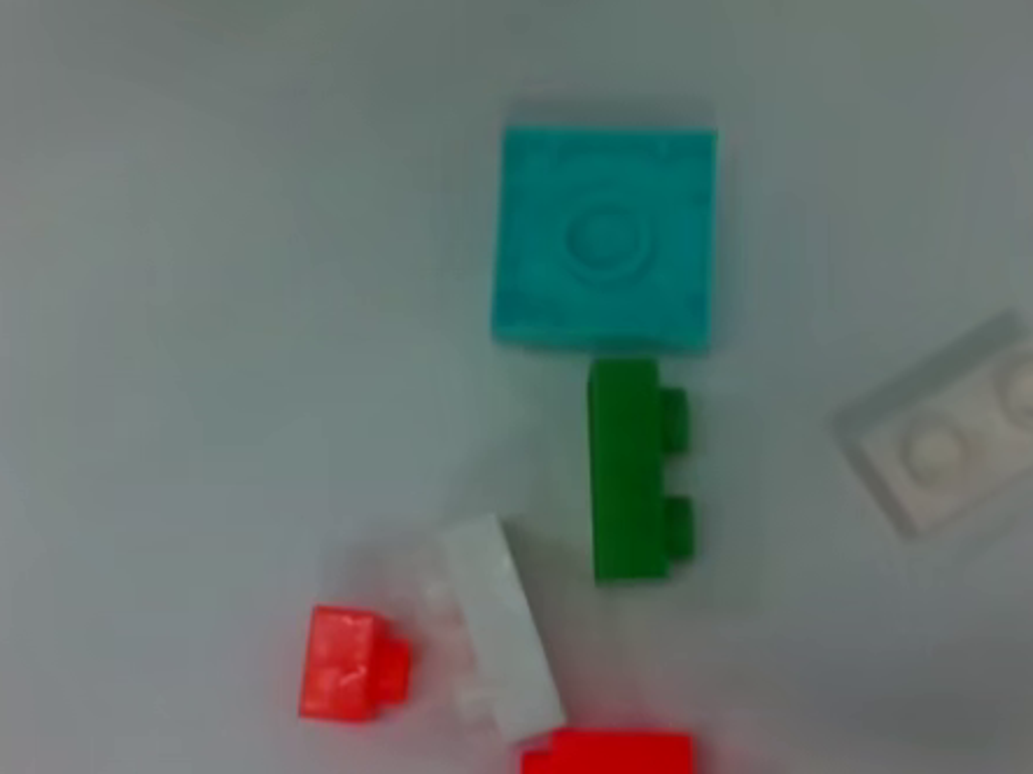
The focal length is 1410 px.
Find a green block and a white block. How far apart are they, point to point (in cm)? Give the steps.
Green block: pixel (637, 418), depth ~ 20.0 cm
White block: pixel (514, 691), depth ~ 19.7 cm
Offset in the image plane ~ 4.2 cm
Depth offset = 20.0 - 19.7 = 0.3 cm
Total distance = sqrt(offset in the image plane**2 + depth offset**2) = sqrt(4.2**2 + 0.3**2) = 4.2 cm
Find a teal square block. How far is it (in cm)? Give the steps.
Position in the image: (607, 208)
Edge pixels: (600, 350), (608, 131)
Apparent size = sqrt((608 - 600)**2 + (350 - 131)**2) = 219 px
Physical size ~ 3.3 cm
Depth = focal length * physical size / apparent size = 1410 * 3.3 / 219 = 21.2 cm
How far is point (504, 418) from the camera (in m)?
0.215
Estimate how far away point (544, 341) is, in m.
0.211
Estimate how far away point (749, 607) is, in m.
0.207
